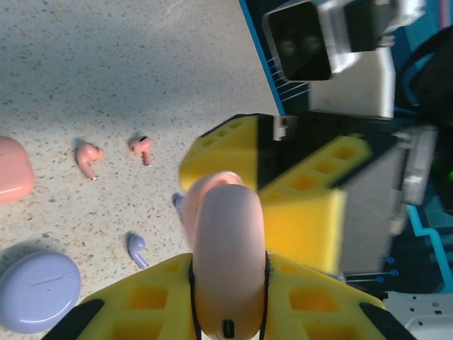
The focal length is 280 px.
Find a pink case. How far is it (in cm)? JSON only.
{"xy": [16, 171], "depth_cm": 17.9}
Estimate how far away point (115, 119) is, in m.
0.278
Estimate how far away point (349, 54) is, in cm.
14.1
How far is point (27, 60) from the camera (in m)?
0.222
